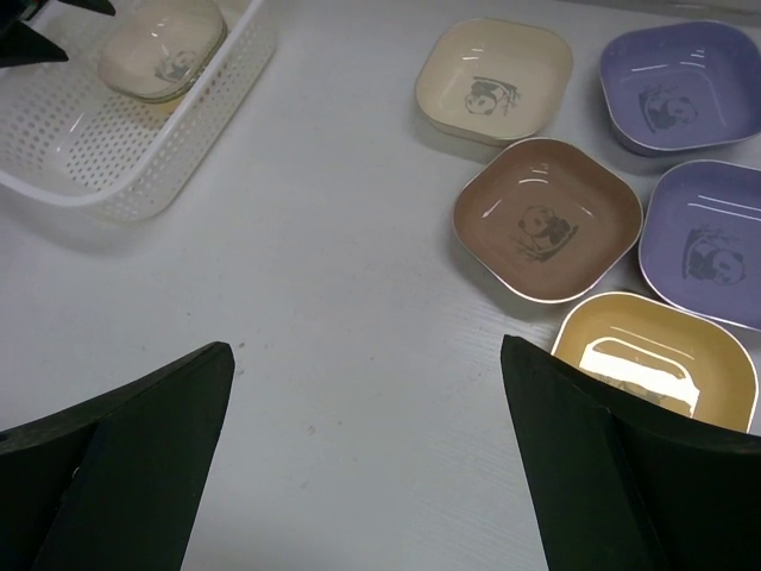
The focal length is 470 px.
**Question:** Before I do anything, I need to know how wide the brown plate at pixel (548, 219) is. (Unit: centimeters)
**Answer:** roughly 14.1 cm

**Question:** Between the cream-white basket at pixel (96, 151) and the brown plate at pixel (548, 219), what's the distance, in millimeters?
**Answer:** roughly 526 mm

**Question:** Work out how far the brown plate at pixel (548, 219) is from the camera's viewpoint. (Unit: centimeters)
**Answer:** roughly 44.2 cm

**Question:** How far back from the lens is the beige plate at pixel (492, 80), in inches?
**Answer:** roughly 20.0 in

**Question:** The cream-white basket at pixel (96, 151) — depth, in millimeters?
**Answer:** roughly 562 mm

